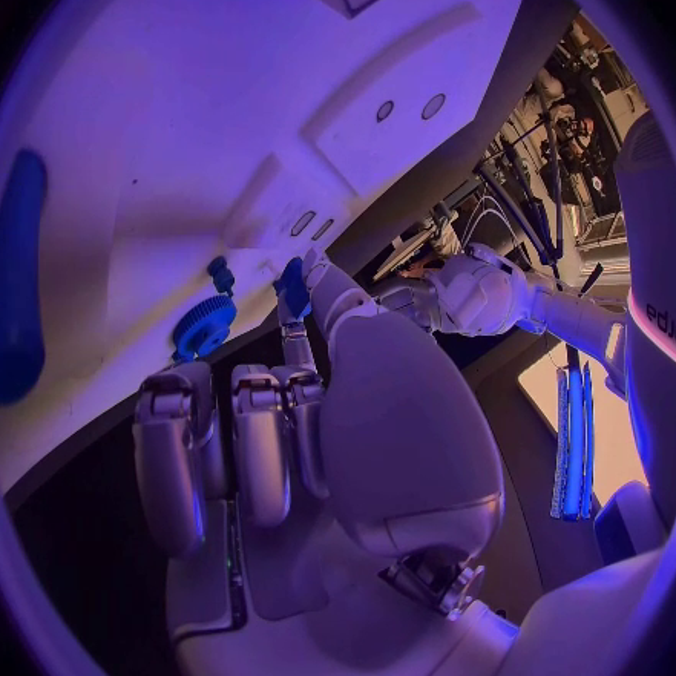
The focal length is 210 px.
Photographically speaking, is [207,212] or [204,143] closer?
[204,143]

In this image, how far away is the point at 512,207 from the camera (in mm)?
424

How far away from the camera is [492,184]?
444 millimetres

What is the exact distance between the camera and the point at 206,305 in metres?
0.144

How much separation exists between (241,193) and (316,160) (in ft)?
0.155

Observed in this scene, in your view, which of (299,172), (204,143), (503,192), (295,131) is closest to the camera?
(204,143)

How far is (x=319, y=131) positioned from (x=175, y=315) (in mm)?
137

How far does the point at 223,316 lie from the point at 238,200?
3.75 inches

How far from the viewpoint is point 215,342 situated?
0.563 feet

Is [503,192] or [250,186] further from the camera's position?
[503,192]

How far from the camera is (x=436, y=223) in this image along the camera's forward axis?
4.482 feet

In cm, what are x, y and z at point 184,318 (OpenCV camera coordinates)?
(-12.2, -1.3, 13.8)

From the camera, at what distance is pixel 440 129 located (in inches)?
5.58

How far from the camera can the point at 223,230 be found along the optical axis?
10.2cm

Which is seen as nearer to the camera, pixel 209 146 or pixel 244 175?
pixel 209 146

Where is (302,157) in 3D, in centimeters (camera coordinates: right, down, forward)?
(-2.0, -8.0, 9.7)

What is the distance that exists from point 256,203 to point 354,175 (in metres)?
0.080

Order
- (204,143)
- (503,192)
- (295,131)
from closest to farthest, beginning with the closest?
(204,143)
(295,131)
(503,192)

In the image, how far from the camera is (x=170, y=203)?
6.1 centimetres

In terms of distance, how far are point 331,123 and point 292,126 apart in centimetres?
2.0

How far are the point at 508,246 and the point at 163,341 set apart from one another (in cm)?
168.9

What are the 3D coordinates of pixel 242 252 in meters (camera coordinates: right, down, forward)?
(-0.069, -0.050, 0.136)

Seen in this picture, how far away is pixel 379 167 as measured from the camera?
150mm
